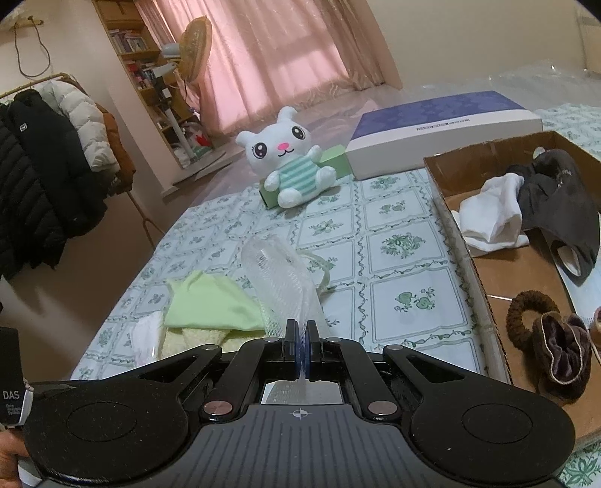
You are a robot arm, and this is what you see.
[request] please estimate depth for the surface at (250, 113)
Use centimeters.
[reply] 190.5 cm
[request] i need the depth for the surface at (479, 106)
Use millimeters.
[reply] 394 mm
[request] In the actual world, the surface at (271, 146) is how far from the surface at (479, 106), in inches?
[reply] 15.9 in
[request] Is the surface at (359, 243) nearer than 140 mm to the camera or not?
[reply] Nope
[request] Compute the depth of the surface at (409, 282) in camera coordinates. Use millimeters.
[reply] 258 mm
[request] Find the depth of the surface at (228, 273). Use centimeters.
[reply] 41.1 cm
